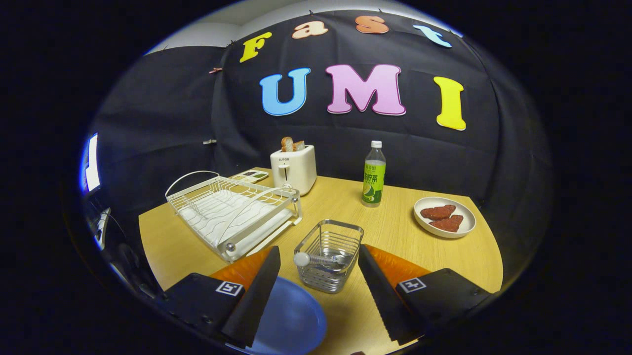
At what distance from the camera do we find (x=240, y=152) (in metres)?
0.915

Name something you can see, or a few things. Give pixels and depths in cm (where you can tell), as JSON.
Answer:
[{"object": "white toaster", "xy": [294, 168], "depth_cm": 49.2}, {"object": "plate", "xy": [291, 320]}, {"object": "wooden table", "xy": [404, 246], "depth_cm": 28.4}, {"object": "dish rack", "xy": [232, 211]}, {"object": "green bottle", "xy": [373, 175], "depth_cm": 42.3}, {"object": "spoon", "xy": [320, 260]}]

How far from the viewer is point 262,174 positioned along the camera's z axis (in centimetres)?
73.2

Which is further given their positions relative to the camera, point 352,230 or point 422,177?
point 422,177

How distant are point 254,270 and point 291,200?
28.1 cm

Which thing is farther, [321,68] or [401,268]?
[321,68]

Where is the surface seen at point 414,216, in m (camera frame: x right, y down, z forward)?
(0.259, 0.104, 0.387)

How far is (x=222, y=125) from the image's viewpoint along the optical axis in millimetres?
885

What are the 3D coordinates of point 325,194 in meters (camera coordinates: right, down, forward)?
(0.018, 0.040, 0.563)

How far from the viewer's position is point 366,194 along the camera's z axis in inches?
18.00

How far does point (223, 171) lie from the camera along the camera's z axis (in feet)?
3.223

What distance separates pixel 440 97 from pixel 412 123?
230mm

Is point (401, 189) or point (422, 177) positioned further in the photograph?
point (422, 177)

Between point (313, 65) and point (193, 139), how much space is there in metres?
0.877

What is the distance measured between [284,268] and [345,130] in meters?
0.633

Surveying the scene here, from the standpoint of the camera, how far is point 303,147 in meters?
0.602

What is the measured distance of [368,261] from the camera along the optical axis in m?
0.112

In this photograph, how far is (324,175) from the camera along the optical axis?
0.788 meters
